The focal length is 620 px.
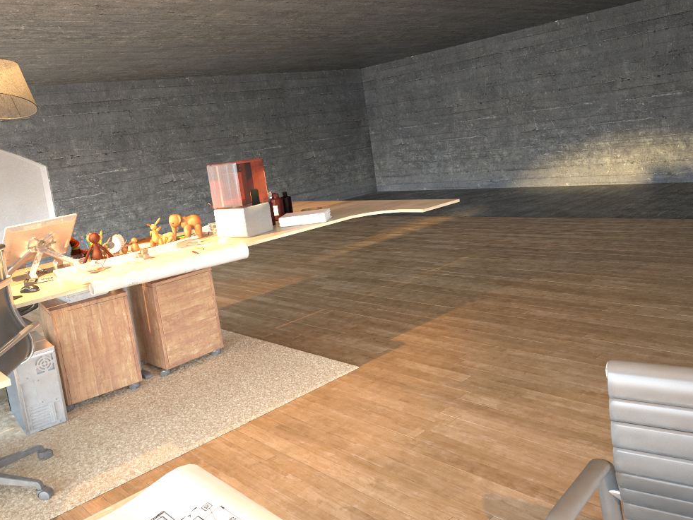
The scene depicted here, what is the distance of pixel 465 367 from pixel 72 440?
1.96 metres

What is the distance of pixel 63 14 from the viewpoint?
4818mm

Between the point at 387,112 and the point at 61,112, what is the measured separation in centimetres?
621

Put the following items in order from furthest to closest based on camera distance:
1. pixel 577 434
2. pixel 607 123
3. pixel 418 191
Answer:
pixel 418 191, pixel 607 123, pixel 577 434

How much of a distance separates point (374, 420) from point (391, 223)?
5516 millimetres

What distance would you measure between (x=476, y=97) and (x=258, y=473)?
9452mm

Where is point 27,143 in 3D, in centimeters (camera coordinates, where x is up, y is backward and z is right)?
(162, -856, -445)

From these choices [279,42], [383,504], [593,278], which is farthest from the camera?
[279,42]

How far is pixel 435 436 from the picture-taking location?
2644 mm

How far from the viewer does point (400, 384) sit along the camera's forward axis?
10.5 feet

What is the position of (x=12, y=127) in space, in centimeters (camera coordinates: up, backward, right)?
(182, -841, -459)

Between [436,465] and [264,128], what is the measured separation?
9.48 m

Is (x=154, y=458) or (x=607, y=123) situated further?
(x=607, y=123)

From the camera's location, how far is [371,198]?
39.9 feet

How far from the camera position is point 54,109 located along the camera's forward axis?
28.7 ft

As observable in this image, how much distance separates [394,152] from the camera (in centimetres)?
1258

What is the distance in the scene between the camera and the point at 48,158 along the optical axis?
8754mm

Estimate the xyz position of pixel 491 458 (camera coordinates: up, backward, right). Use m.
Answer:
(-0.74, -2.42, 0.54)

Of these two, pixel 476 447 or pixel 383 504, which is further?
pixel 476 447

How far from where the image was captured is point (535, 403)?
2.80 meters

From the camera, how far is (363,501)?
2.27 meters

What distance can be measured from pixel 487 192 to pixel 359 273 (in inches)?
219

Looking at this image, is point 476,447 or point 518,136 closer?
point 476,447
